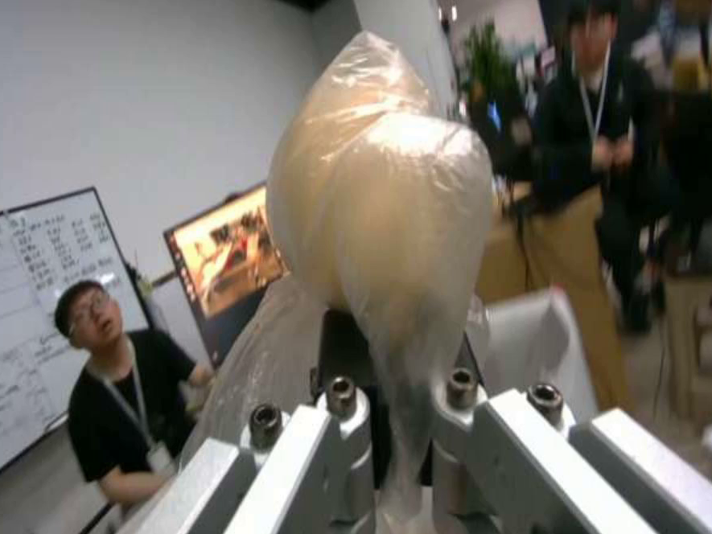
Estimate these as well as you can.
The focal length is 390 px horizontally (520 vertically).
Checking: how far is point <629, 255> from my camera right now?
Answer: 169 centimetres
Pick the farther one: point <144, 163> or point <637, 273>.
Answer: point <144, 163>
Which is further into the scene, point <688, 410> or point <236, 98>?
Answer: point <236, 98>
Work out how far point <175, 390> is from the camera's viewpoint.
Answer: 174 centimetres
Measure how far point <144, 163> and point <109, 104> are from each other.
Answer: 39 centimetres
Would point <109, 104> be more than 400 centimetres from the camera in this shot?
Answer: no
